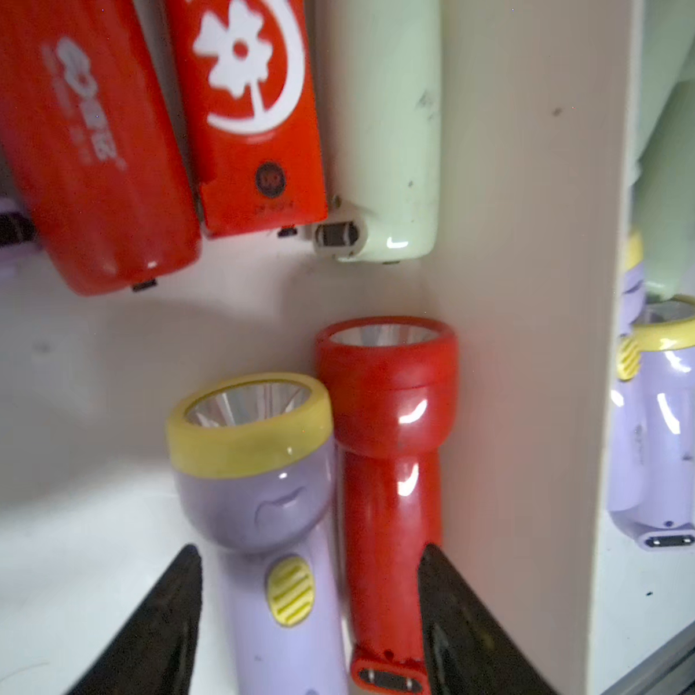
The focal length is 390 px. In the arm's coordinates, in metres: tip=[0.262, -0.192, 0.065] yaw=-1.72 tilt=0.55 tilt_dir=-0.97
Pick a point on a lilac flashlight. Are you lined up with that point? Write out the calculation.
Lilac flashlight: at (266, 512)
Going straight down, the gripper lands at: (296, 542)
Gap right in the image ≈ -0.010 m
Gap up in the image ≈ 0.012 m
Image right, in the arm's axes = (cos(yaw), sin(yaw)) = (cos(-1.72), sin(-1.72)) = (-0.149, -0.989)
Image up, in the arm's axes = (-sin(yaw), cos(yaw)) = (0.989, -0.149)
Move = gap right · image right + gap up · image up = -0.010 · (-0.149, -0.989) + 0.012 · (0.989, -0.149) = (0.013, 0.008) m
Target = tip + move = (0.262, -0.192) + (0.013, 0.008) = (0.275, -0.184) m
Length of the move = √(0.013² + 0.008²) = 0.015 m
Lined up (within 0.02 m)? 0.015 < 0.02, so yes
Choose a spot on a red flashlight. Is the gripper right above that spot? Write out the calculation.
Red flashlight: at (391, 421)
Going straight down, the gripper lands at: (296, 542)
Gap right in the image ≈ 0.029 m
Gap up in the image ≈ 0.028 m
Image right, in the arm's axes = (cos(yaw), sin(yaw)) = (cos(-1.72), sin(-1.72)) = (-0.149, -0.989)
Image up, in the arm's axes = (-sin(yaw), cos(yaw)) = (0.989, -0.149)
Move = gap right · image right + gap up · image up = 0.029 · (-0.149, -0.989) + 0.028 · (0.989, -0.149) = (0.023, -0.033) m
Target = tip + move = (0.262, -0.192) + (0.023, -0.033) = (0.285, -0.225) m
Length of the move = √(0.023² + (-0.033)²) = 0.040 m
Lined up (within 0.02 m)? 0.040 ≥ 0.02, so no
